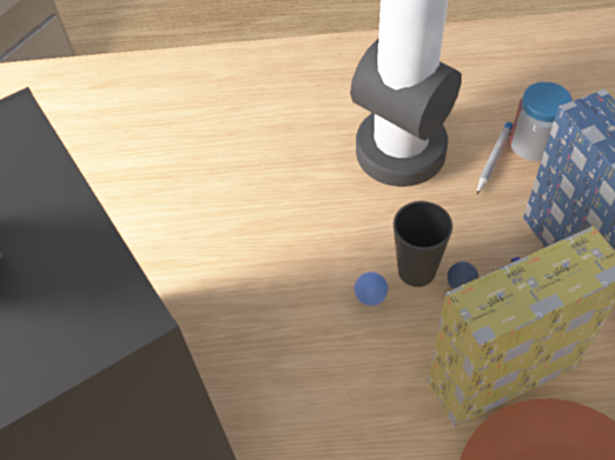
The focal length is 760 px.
Report the depth value at the jar seen at (536,118). Answer in m. Answer: Around 1.01 meters
Now find how far the marker seen at (495,155) is from the jar seen at (536,118). Answer in m. Answer: Around 0.09 meters
camera to the spot at pixel (256,42) distance pls
Answer in m. Answer: Around 1.24 meters
Depth of the box seen at (603,181) from the viewer (m)? Answer: Around 0.81 meters
In this image, which is closer: the spot at pixel (434,373) or the marker seen at (495,155)? Answer: The spot at pixel (434,373)
Find the distance between the spot at pixel (256,42) and the box seen at (603,181). Answer in m. Answer: Around 0.64 meters
